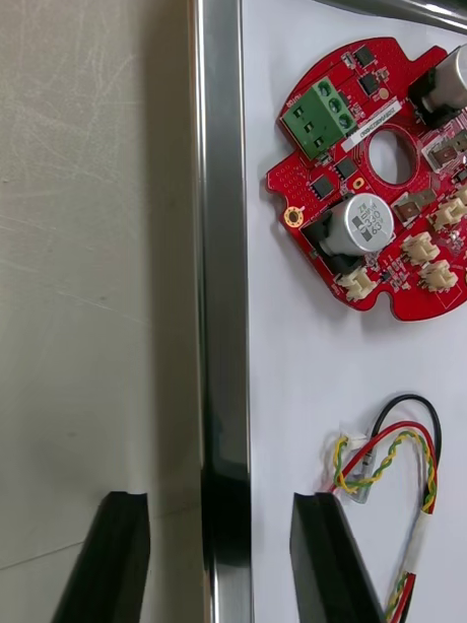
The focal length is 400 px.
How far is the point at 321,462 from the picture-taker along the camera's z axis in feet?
0.452

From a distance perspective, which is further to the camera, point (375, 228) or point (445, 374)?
point (445, 374)

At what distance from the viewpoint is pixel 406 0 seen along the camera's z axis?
0.437ft

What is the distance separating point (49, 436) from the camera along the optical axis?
0.100m

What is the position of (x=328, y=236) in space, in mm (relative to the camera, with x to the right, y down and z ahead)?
(29, -23, 123)

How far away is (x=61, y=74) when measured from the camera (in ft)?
0.304

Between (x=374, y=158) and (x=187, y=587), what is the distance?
150mm

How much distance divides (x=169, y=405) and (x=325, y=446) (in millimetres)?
59

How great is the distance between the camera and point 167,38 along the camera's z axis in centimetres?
10.2

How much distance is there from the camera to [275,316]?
0.125 meters

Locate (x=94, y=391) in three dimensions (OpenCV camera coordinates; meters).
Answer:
(-0.036, 0.021, 0.103)

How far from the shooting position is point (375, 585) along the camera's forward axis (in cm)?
15.5

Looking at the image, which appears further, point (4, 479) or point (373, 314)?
point (373, 314)

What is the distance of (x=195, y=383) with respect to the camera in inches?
4.51

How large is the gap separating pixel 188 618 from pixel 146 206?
12.4 cm

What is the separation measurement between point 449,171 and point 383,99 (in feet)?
0.118

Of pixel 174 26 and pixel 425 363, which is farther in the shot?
pixel 425 363
